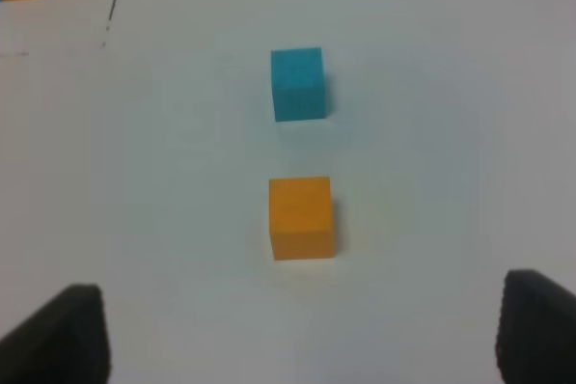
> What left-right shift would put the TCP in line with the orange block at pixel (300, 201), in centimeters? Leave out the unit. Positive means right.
+1.3
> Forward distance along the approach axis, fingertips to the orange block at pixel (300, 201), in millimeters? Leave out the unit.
234
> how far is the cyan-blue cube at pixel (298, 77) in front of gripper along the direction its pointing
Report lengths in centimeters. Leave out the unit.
32.8
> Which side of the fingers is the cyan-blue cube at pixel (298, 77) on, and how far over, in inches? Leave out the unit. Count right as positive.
+0.6
